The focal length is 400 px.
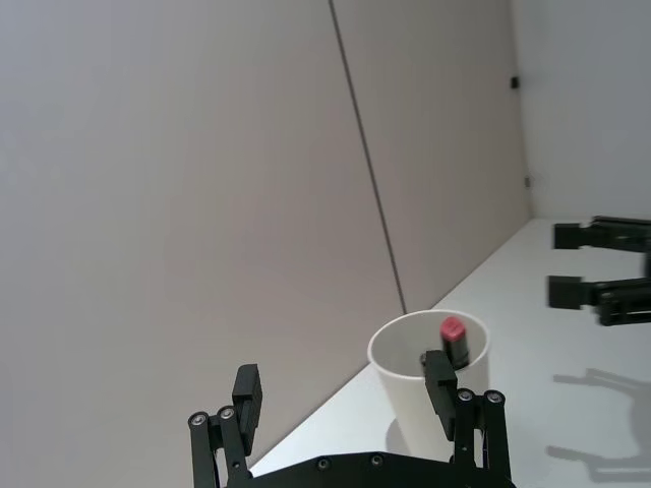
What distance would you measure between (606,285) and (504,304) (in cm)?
32.5

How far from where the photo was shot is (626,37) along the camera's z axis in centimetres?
56.7

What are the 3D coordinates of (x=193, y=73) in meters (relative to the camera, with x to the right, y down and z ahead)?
(-0.108, -0.133, 0.322)

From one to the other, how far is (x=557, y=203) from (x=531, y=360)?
416 millimetres

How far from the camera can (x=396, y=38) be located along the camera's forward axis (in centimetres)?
48.5

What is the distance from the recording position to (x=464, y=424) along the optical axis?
145 mm

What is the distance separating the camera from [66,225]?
26.9 centimetres

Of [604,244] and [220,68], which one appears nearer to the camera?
[604,244]

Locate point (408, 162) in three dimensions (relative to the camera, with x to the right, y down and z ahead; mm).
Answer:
(104, -97, 512)

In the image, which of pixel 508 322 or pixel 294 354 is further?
pixel 508 322

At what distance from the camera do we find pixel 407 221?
20.40 inches

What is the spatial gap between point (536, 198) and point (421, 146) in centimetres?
35.2

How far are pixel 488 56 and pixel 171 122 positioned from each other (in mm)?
534

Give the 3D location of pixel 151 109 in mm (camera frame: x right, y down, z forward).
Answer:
(-133, -98, 301)

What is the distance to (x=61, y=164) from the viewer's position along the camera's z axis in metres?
0.27

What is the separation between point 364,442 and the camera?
1.219 ft

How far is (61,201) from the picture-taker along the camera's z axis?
0.873 ft

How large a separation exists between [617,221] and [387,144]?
0.26m

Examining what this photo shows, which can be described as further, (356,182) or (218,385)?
(356,182)

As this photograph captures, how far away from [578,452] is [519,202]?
51.5cm

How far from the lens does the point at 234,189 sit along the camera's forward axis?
13.84 inches

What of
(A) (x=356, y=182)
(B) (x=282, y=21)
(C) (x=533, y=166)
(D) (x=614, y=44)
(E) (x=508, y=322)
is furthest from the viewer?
(C) (x=533, y=166)

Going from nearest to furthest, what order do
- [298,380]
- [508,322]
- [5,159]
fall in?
[5,159]
[298,380]
[508,322]
